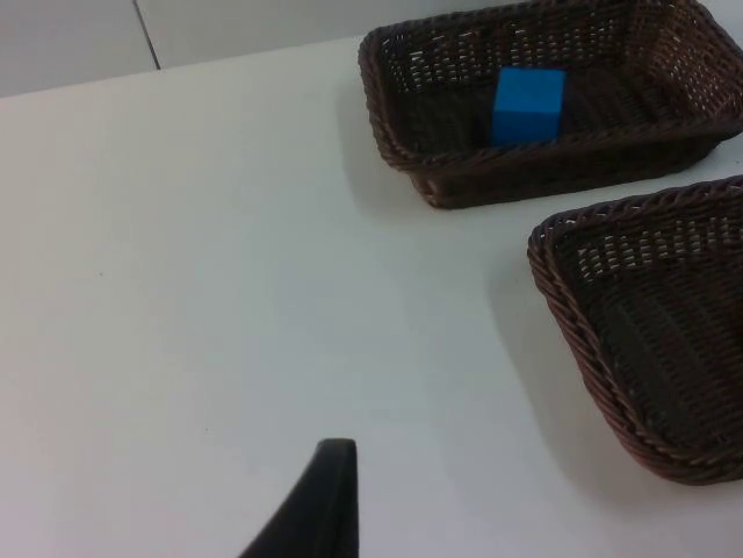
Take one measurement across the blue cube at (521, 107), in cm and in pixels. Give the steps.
Physical span ~ 4.9 cm
Endpoints: (493, 106), (560, 110)
Span in the image = sqrt((560 - 493)**2 + (110 - 106)**2) = 67 px
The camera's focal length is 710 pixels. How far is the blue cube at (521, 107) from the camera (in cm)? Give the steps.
Distance from the camera = focal length * physical span / span in the image = 710 * 4.9 / 67 = 51.9 cm
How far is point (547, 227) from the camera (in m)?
0.460
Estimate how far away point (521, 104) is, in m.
0.538
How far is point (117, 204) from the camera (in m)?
0.603
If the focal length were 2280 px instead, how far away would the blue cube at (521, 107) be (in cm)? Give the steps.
Distance from the camera = focal length * physical span / span in the image = 2280 * 4.9 / 67 = 166.7 cm
